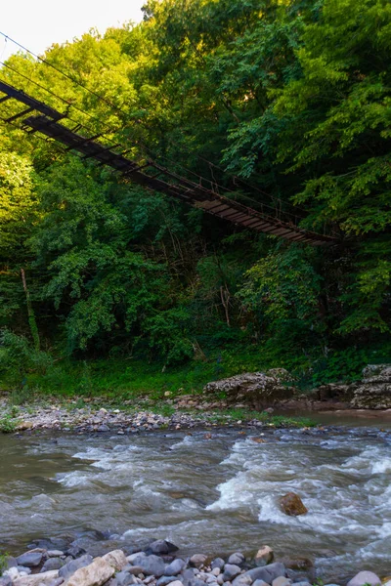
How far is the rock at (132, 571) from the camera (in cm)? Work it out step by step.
Edges: (127, 567), (142, 573)
True size ≈ 12.2 cm
Apparent size = √((142 - 127)² + (573 - 567)²) = 16 px
Focal length ≈ 420 px
Distance from the camera = focal length × true size / apparent size = 420 × 12.2 / 16 = 320.2 cm
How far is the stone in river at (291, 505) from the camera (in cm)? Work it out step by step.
Edges: (280, 508), (306, 508)
True size ≈ 27.0 cm
Apparent size = 306 - 280 = 26 px
Distance from the camera = focal length × true size / apparent size = 420 × 27.0 / 26 = 436.2 cm
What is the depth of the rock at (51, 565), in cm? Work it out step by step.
Edges: (42, 567), (63, 564)
True size ≈ 16.0 cm
Apparent size = √((63 - 42)² + (567 - 564)²) = 21 px
Distance from the camera = focal length × true size / apparent size = 420 × 16.0 / 21 = 320.0 cm
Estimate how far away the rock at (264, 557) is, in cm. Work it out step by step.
Edges: (264, 545), (264, 565)
True size ≈ 15.7 cm
Apparent size = 565 - 545 = 20 px
Distance from the camera = focal length × true size / apparent size = 420 × 15.7 / 20 = 329.7 cm
